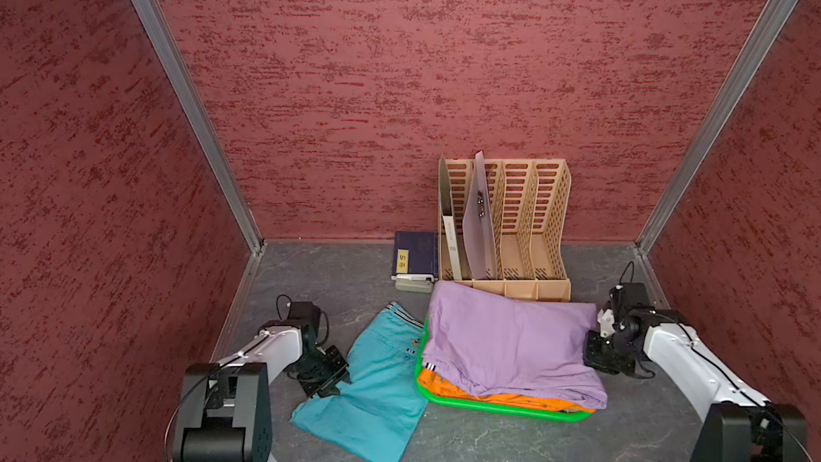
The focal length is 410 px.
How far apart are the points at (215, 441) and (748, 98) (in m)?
1.161
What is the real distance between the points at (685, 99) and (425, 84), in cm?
59.5
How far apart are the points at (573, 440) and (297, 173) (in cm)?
93.5
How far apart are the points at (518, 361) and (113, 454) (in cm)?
77.3
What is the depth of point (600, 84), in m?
0.896
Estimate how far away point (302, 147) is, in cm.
102.5
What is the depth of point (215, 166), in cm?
103.0
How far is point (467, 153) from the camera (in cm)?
102.6
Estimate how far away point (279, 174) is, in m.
1.088
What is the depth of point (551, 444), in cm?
86.4
